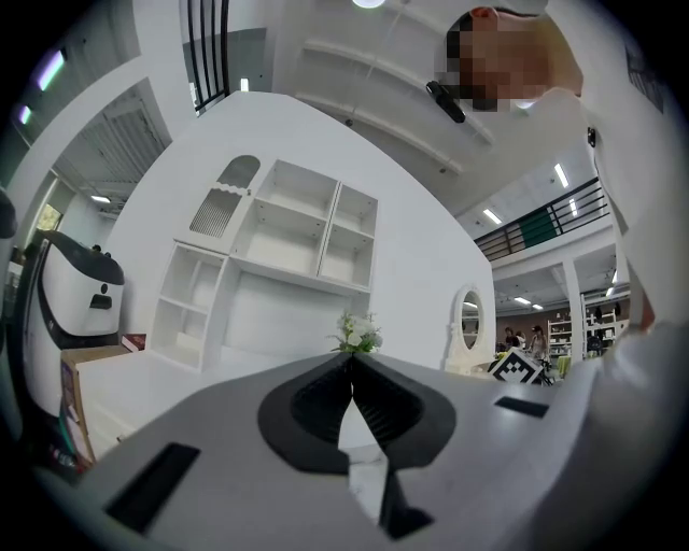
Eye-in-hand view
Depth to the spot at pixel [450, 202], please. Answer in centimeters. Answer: about 501.1 cm
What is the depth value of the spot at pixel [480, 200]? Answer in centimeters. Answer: about 397.5 cm
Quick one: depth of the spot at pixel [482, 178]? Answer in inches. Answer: about 147.9 in
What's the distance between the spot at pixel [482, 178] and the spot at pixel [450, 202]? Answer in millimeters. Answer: about 1424 mm
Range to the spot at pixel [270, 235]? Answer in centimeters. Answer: about 93.2 cm
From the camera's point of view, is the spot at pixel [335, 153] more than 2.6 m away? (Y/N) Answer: N
